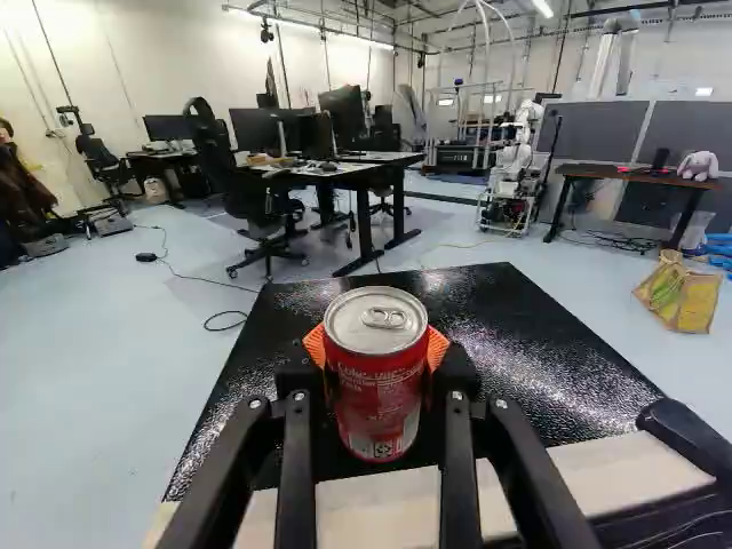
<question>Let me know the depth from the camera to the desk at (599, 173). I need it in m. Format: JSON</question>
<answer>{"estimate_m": 2.19}</answer>
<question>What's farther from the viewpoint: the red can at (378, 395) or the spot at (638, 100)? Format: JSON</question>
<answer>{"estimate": "spot at (638, 100)"}</answer>
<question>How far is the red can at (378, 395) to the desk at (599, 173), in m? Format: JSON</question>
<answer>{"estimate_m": 2.93}</answer>
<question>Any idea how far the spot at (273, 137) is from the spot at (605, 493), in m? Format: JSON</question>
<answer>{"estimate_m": 2.91}</answer>
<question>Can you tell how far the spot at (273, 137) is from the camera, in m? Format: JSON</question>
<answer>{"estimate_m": 2.43}</answer>
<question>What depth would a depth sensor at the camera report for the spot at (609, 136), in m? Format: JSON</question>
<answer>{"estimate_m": 2.44}</answer>
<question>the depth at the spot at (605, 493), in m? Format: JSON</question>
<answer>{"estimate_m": 0.20}</answer>
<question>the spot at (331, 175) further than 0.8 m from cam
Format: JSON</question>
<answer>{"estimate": true}</answer>
